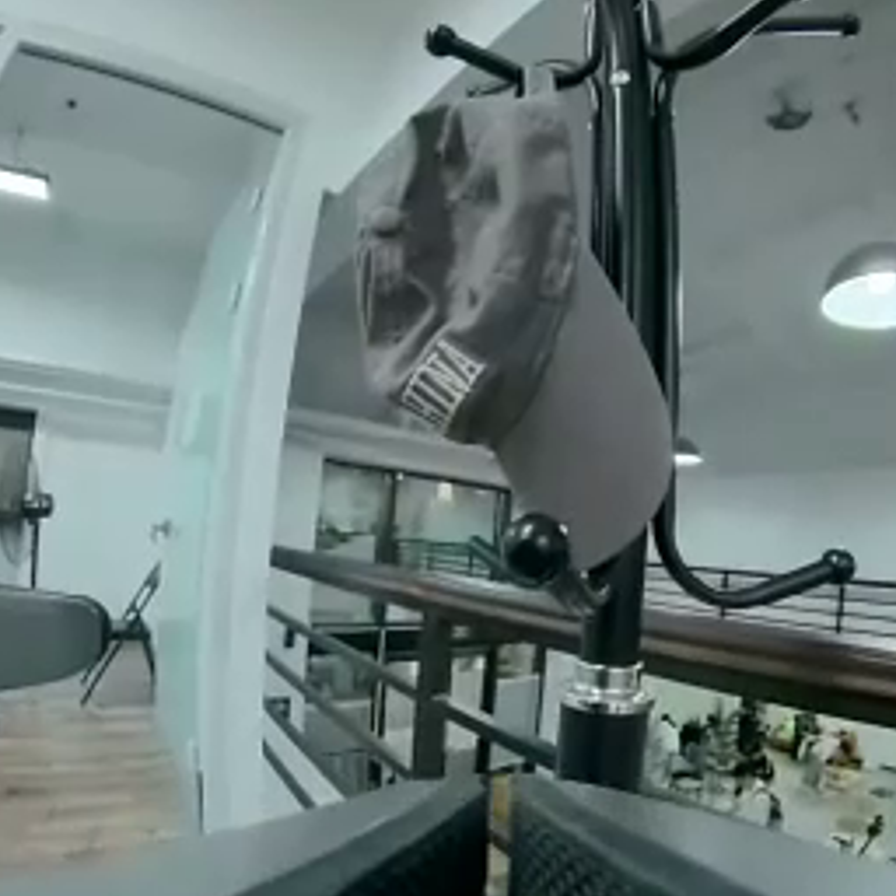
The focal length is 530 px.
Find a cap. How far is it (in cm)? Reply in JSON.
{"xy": [498, 337], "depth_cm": 22.2}
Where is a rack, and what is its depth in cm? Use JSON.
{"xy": [628, 71], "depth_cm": 27.0}
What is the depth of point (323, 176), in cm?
149.3
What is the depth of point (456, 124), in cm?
25.0
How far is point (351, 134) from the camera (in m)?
1.531
